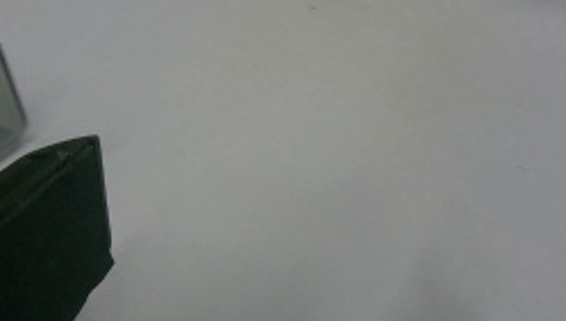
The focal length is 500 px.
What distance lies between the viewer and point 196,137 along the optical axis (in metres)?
0.201

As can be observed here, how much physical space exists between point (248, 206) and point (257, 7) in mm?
141

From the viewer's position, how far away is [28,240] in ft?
0.229

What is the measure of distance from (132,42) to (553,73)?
21.6cm

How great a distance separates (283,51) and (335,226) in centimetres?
10.8

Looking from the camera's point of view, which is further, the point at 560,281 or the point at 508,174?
the point at 508,174

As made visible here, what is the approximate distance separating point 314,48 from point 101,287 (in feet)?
0.503

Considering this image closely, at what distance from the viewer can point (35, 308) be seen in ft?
0.233

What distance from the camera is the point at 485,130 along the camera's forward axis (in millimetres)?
214

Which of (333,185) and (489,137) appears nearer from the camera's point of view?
(333,185)

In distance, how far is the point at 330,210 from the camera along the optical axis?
18.0 centimetres

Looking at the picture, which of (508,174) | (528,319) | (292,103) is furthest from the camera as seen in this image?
(292,103)

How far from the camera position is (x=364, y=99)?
0.740 feet

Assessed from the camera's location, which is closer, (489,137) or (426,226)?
(426,226)

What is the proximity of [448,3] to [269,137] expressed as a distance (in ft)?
0.546

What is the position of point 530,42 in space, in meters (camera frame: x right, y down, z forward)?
(0.140, -0.067, 0.270)

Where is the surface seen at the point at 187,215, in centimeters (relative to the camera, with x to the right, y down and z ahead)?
(-3.3, 1.9, 17.5)

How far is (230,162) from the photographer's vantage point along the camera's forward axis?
193 mm

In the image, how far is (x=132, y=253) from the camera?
16.3 centimetres

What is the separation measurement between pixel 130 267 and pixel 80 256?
0.082 meters

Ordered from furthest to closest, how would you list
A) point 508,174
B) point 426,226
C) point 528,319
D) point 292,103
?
point 292,103
point 508,174
point 426,226
point 528,319

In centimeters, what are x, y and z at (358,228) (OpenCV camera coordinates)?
(2.7, 2.4, 17.5)

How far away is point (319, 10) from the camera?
0.279m
